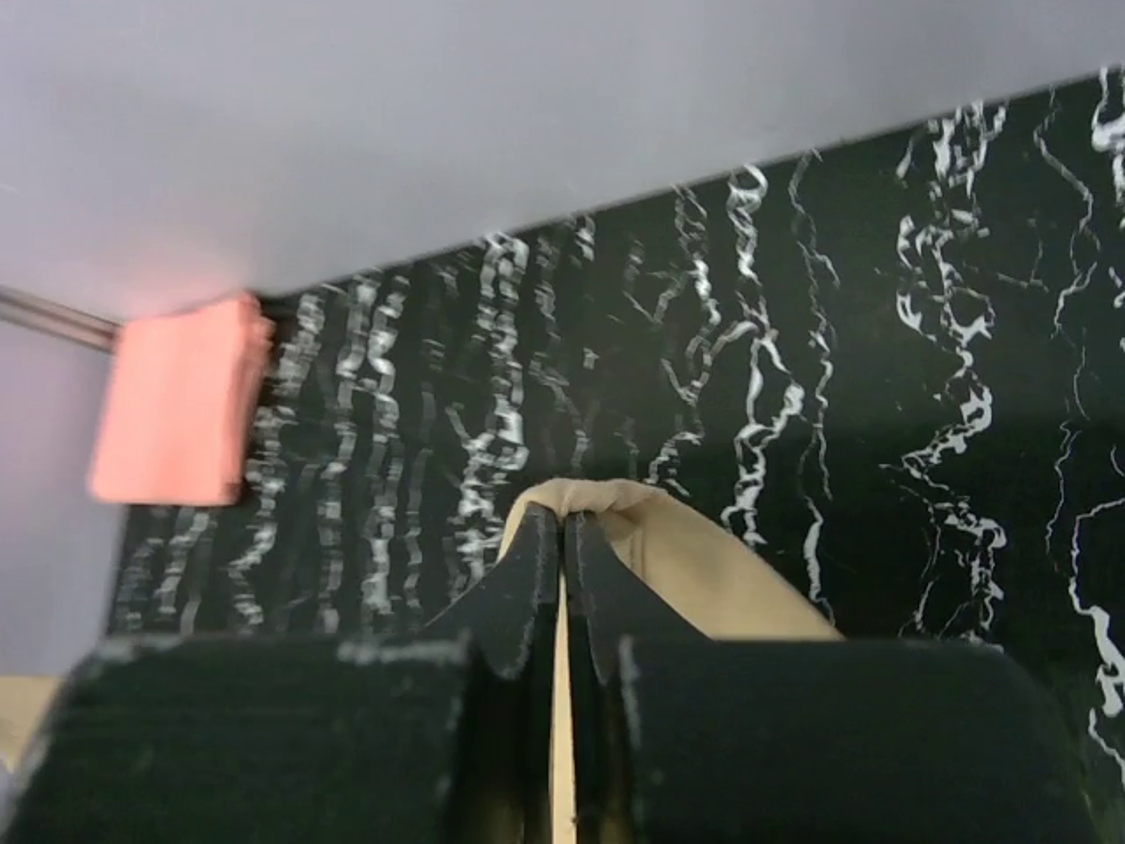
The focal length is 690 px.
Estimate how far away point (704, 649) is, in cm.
3.4
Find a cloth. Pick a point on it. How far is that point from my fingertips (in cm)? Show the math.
Where the fingertips would meet: pixel (561, 519), depth ≈ 14.9 cm
Cloth: pixel (185, 382), depth ≈ 73.0 cm
Forward = object depth - fingertip depth = 73.0 - 14.9 = 58.1 cm
Right of the fingertips ≈ -40.9 cm
Down from the fingertips ≈ -7.0 cm
Straight-line distance = sqrt(forward^2 + right^2 + down^2) = sqrt(58.1^2 + (-40.9)^2 + (-7.0)^2) = 71.4 cm
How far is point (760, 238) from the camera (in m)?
0.49
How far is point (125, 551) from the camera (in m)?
0.76
